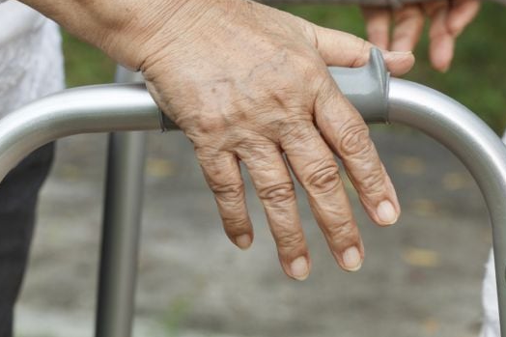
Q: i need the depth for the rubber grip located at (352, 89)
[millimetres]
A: about 965 millimetres
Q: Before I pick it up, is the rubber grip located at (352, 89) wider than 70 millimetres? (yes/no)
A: no
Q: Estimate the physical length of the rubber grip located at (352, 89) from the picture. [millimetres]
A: about 125 millimetres
